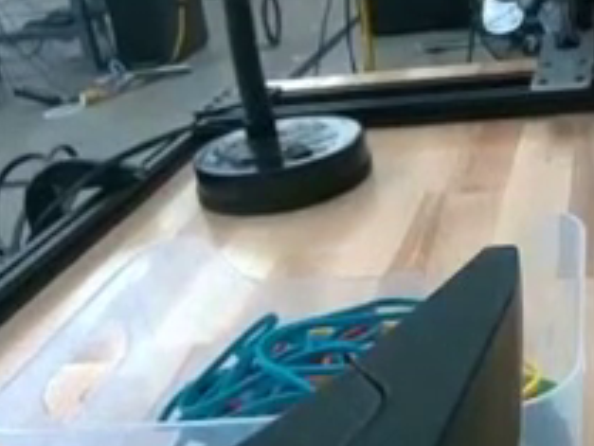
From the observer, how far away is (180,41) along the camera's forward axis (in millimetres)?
3607

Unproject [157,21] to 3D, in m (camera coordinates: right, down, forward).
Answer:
(-0.493, -0.751, 3.592)

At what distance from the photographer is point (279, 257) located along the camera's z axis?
0.518 m

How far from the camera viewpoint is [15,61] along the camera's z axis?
3917mm

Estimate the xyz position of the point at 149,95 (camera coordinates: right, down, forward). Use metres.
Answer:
(-0.464, -0.429, 3.241)

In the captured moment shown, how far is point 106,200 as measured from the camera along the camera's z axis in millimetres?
600

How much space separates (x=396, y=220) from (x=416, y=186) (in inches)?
1.60

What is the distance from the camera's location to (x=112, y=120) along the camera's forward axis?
3125 mm

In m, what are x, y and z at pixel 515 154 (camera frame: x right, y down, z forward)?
(0.136, -0.042, 0.564)

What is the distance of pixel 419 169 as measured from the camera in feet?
1.900

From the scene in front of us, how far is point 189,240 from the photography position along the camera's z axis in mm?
558

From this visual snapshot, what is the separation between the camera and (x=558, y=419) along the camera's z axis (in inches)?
11.63

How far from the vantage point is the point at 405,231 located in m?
0.513
